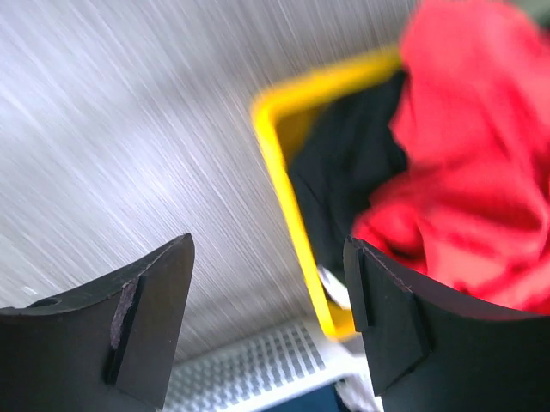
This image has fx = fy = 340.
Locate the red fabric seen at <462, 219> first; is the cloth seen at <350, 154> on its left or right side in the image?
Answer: Left
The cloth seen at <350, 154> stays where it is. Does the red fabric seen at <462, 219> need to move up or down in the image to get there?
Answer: Up
